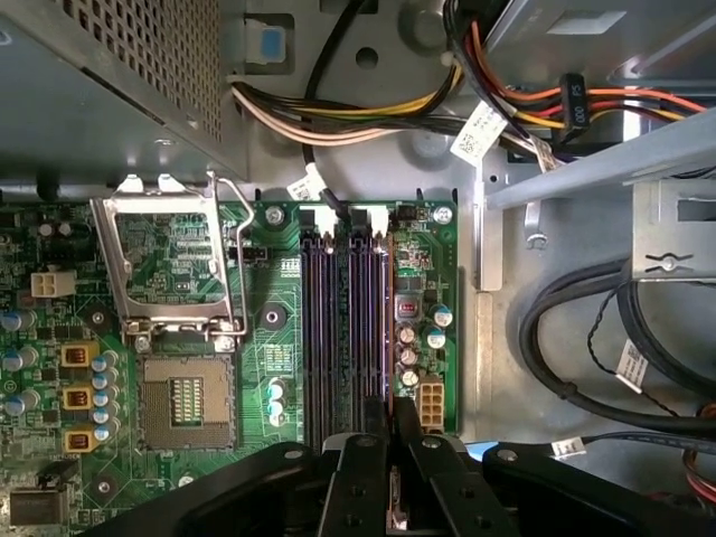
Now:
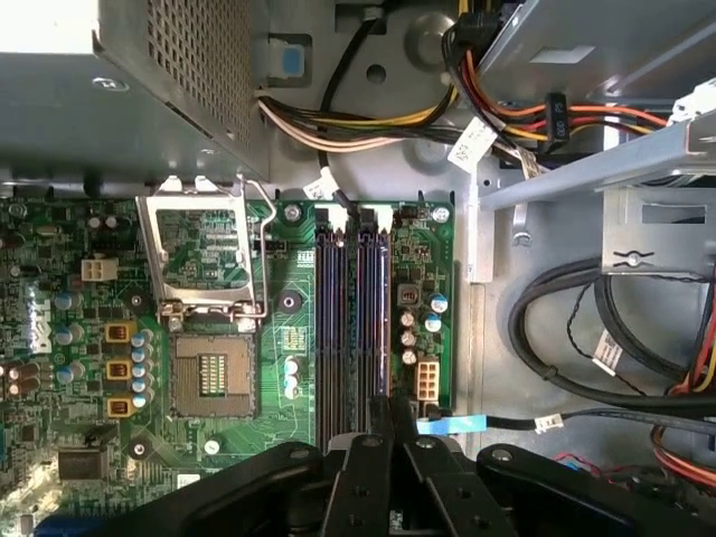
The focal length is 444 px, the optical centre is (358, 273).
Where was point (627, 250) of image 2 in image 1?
[661, 252]
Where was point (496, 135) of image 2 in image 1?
[506, 123]
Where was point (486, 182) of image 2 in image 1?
[492, 178]
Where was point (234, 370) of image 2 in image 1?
[211, 396]
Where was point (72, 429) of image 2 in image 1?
[25, 466]
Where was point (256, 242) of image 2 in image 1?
[233, 249]
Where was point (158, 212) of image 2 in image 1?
[118, 216]
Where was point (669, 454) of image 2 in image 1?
[706, 483]
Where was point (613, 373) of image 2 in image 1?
[639, 390]
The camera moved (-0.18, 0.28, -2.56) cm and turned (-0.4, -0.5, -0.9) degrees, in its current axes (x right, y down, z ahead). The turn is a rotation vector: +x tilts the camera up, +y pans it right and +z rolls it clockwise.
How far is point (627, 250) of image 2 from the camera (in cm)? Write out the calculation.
In image 1: (661, 252)
Lens distortion: small
Without the rotation = (661, 252) rotated by (0.4, 0.5, 0.9) degrees = (667, 254)
Shift in x = 667 − 627 = 40 px
Pixels from centre = 667 − 358 = 309 px
Depth = (focal length × move right − pixels from centre × move ahead) / shift = (444 × (-0.18) − 309 × (-2.56)) / 40 = (-79.92 − (-791.04)) / 40 = 711.12 / 40 = 17.8 cm
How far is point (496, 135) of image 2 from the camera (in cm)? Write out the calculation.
In image 1: (506, 123)
Lens distortion: small
Without the rotation = (506, 123) rotated by (0.4, 0.5, 0.9) degrees = (513, 121)
Shift in x = 513 − 496 = 17 px
Pixels from centre = 513 − 358 = 155 px
Depth = (focal length × move right − pixels from centre × move ahead) / shift = (444 × (-0.18) − 155 × (-2.56)) / 17 = (-79.92 − (-396.8)) / 17 = 316.88 / 17 = 18.6 cm
